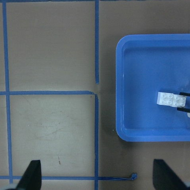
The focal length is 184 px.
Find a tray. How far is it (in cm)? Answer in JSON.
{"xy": [120, 79], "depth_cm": 45.5}
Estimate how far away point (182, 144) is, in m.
0.497
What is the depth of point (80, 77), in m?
0.489
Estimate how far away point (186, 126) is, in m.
0.491
